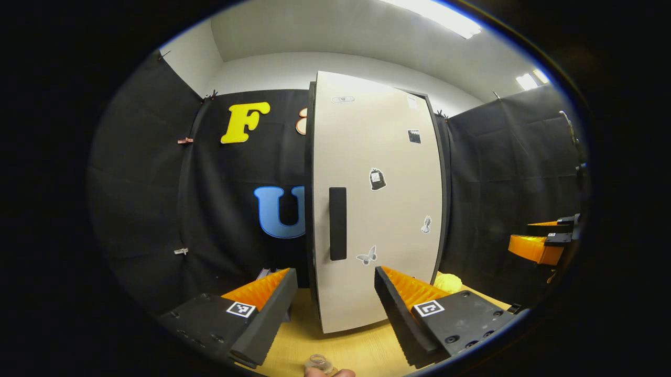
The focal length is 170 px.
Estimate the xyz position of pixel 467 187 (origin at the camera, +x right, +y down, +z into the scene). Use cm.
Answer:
(83.6, -2.4, 81.7)

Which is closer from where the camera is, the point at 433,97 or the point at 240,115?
the point at 240,115

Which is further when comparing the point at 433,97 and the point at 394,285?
the point at 433,97

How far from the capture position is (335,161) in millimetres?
324

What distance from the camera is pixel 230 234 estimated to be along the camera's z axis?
0.751 metres

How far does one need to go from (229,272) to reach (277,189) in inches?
25.51

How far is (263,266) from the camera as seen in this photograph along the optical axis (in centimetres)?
77.0

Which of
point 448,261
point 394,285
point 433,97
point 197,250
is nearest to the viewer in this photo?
point 394,285

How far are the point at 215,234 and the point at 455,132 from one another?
1.737 metres

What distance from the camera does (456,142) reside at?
922 mm

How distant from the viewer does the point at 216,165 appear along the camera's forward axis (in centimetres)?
74.5

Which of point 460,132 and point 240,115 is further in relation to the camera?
point 460,132

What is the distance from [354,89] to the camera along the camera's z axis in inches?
13.46

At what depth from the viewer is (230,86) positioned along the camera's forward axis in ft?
2.562

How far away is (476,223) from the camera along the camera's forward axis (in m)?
0.698

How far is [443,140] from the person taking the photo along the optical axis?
964 millimetres

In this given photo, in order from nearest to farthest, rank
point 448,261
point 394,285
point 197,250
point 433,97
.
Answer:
point 394,285 → point 197,250 → point 448,261 → point 433,97

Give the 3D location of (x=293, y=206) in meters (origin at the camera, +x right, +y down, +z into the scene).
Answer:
(-0.207, 0.091, 0.816)

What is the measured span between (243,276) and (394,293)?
0.992 metres

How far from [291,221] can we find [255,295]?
74.5cm

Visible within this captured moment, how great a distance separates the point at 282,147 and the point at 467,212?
116.8cm

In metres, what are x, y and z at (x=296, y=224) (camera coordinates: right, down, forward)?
(-0.193, 0.193, 0.812)

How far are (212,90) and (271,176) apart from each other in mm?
918
